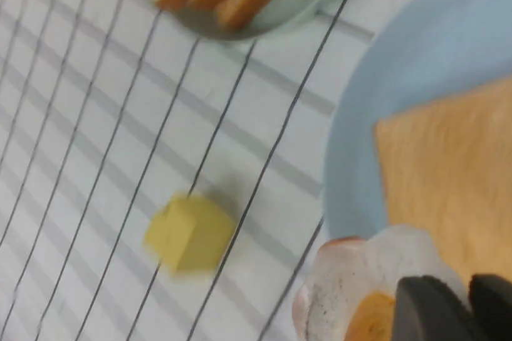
In this image, the depth of the yellow block at (x=188, y=234) is roughly 0.33 m.
The breadth of the yellow block at (x=188, y=234) is about 0.05 m.
